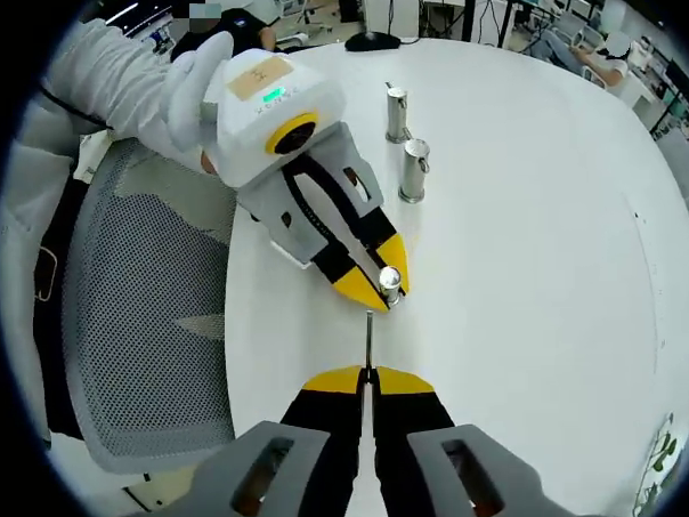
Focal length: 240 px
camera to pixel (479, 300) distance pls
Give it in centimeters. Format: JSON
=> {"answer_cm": 17.7}
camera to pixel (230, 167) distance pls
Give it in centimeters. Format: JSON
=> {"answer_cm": 9.0}
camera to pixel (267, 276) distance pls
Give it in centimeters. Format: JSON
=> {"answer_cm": 21.7}
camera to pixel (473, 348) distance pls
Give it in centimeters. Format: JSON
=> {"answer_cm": 16.6}
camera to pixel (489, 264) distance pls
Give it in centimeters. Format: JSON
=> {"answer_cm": 18.5}
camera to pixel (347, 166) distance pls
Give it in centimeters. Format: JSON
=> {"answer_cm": 14.7}
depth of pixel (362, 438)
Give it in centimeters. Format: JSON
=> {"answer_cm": 15.8}
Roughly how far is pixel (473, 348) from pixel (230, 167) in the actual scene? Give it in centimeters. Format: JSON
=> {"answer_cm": 20.4}
